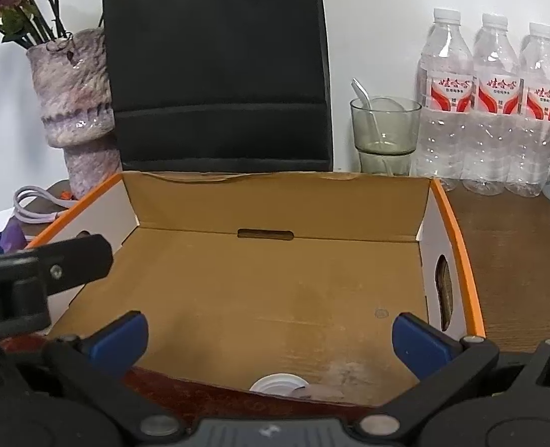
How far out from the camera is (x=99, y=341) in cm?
9.6

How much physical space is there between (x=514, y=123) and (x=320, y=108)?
24.1cm

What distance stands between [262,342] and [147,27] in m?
0.338

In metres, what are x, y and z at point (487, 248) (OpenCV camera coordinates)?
(0.213, 0.024, 0.333)

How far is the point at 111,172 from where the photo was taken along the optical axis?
1.594 ft

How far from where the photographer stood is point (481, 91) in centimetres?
36.3

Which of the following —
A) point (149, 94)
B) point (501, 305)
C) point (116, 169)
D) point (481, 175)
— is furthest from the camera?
point (116, 169)

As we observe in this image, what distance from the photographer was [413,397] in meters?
0.064

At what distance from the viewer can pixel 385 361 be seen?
23.6 cm

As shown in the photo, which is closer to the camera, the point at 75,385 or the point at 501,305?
the point at 75,385

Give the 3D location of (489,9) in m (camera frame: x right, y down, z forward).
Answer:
(0.263, -0.262, 0.350)

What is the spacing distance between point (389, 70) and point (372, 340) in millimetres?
333

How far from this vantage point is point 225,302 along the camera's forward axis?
301 mm

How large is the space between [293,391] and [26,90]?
0.668 meters

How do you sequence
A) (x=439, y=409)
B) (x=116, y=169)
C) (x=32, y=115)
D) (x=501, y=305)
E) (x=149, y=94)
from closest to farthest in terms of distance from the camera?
(x=439, y=409) → (x=501, y=305) → (x=149, y=94) → (x=116, y=169) → (x=32, y=115)

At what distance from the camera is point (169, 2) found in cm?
33.7

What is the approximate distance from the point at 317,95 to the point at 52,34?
0.355 meters

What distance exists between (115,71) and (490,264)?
446mm

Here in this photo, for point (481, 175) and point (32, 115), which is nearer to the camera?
point (481, 175)

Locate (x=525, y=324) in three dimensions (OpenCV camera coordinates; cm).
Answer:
(19.9, 7.9, 24.3)

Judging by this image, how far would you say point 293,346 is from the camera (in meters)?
0.257

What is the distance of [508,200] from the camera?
1.345 feet

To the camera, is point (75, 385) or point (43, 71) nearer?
point (75, 385)
